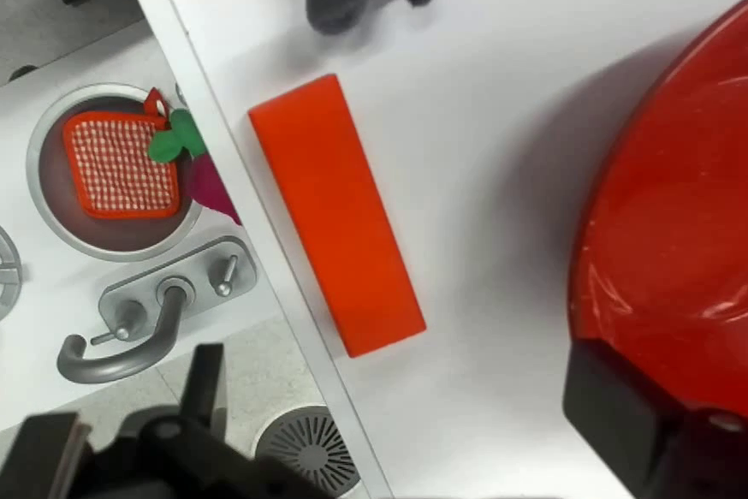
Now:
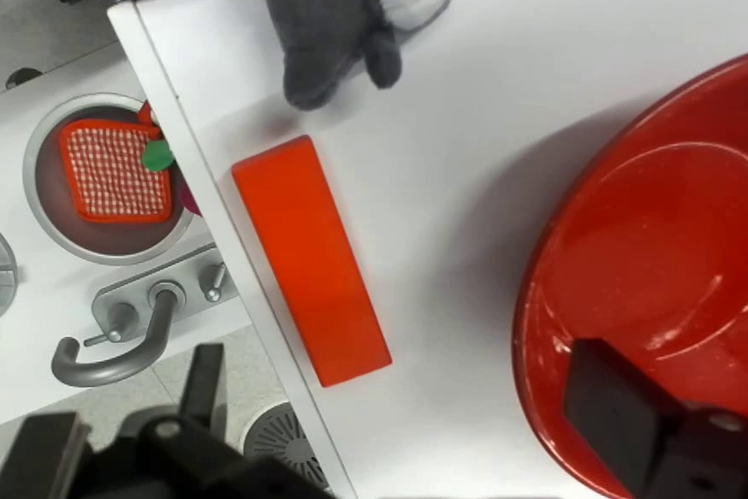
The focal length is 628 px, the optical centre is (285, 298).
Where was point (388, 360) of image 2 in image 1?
[422, 327]
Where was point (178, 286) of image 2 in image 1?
[187, 281]
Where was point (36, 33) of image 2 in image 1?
[40, 35]
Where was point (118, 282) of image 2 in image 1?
[125, 278]
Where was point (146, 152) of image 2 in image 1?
[153, 144]
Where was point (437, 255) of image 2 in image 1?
[475, 210]
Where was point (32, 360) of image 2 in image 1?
[37, 361]
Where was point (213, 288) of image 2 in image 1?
[223, 282]
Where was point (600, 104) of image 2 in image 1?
[656, 35]
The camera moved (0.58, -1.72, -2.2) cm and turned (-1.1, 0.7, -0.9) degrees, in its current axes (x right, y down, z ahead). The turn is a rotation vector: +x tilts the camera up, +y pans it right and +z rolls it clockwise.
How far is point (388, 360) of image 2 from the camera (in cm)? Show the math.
Same point in image 1: (422, 327)
Lens distortion: small
With the camera's turn undone = (422, 327) rotated by (1.1, -0.7, 0.9) degrees = (414, 317)
Parallax in y = 317 − 360 = -43 px
Pixels from centre = 317 − 298 = 19 px
Depth = (focal length × move down − pixels from centre × move ahead) ÷ parallax = (628 × (-1.72) − 19 × (-2.2)) ÷ (-43) = (-1080.16 − (-41.8)) ÷ (-43) = -1038.36 ÷ (-43) = 24.1 cm
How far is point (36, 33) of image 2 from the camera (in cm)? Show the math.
Same point in image 1: (40, 35)
Lens distortion: small
With the camera's turn undone = (40, 35) rotated by (1.1, -0.7, 0.9) degrees = (33, 15)
Parallax in y = 15 − 33 = -18 px
Pixels from centre = 15 − 298 = -283 px
Depth = (focal length × move down − pixels from centre × move ahead) ÷ parallax = (628 × (-1.72) − (-283) × (-2.2)) ÷ (-18) = (-1080.16 − 622.6) ÷ (-18) = -1702.76 ÷ (-18) = 94.6 cm
